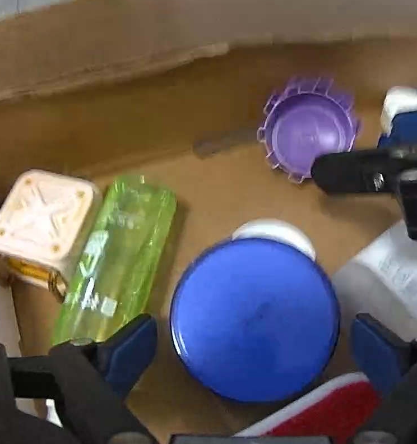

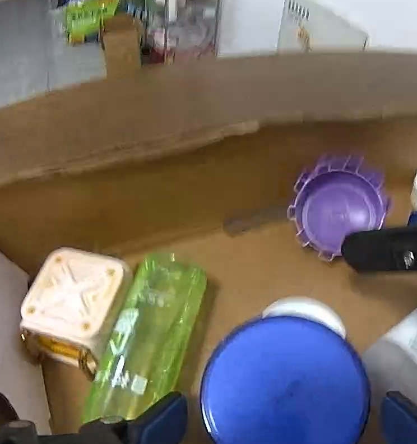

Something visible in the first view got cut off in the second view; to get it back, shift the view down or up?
down

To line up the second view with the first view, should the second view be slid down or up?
up

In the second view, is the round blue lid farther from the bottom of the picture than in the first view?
no

